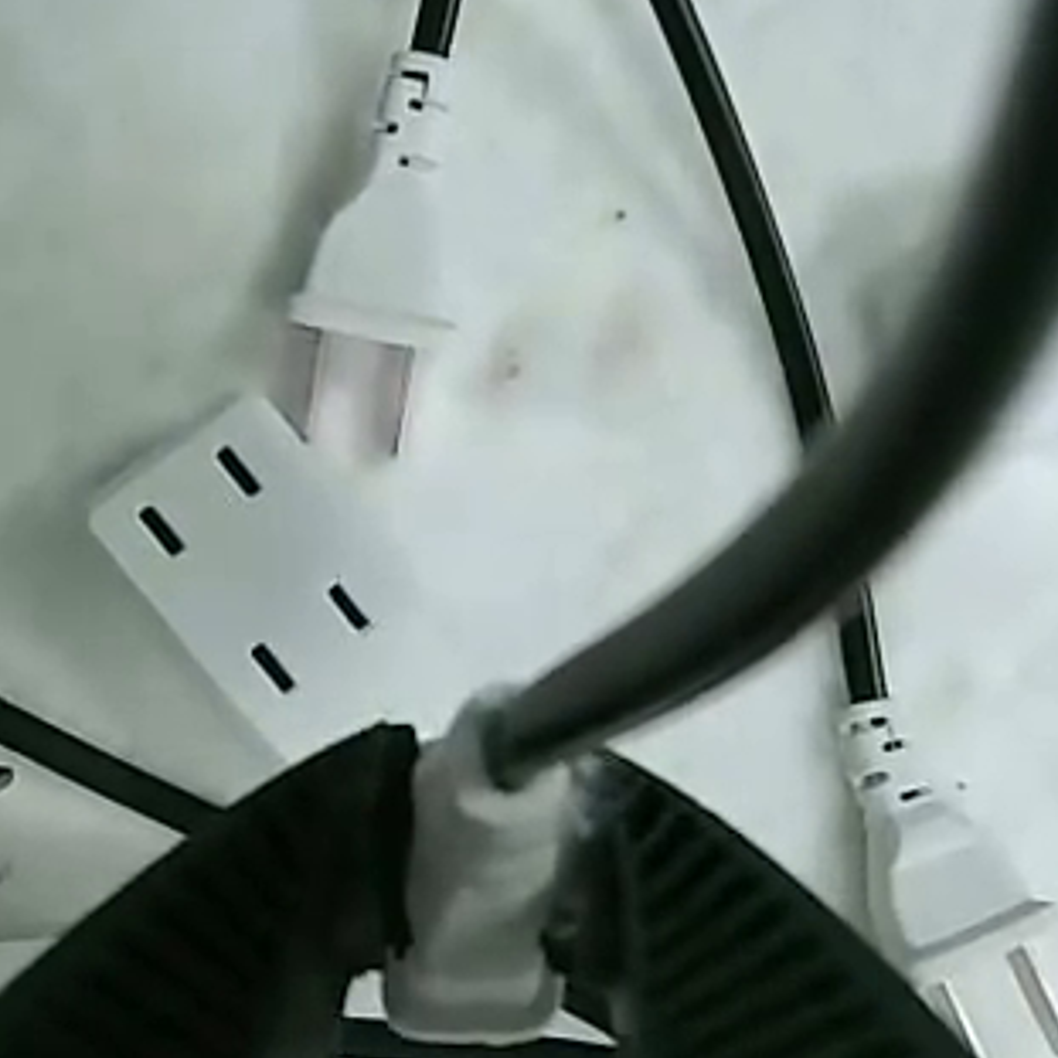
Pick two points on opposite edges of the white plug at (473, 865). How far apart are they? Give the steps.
Real span ≈ 1.3 cm
Endpoints: (411, 856), (566, 879)
Span in pixels = √((566 − 411)² + (879 − 856)²) = 157 px
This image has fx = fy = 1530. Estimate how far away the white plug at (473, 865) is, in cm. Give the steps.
Distance = focal length × real span ÷ span in pixels = 1530 × 1.3 ÷ 157 = 12.7 cm
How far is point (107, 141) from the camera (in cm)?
21.4
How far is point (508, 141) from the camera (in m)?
0.22
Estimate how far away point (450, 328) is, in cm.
20.8
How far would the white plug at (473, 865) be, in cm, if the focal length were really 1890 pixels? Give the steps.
Distance = focal length × real span ÷ span in pixels = 1890 × 1.3 ÷ 157 = 15.6 cm
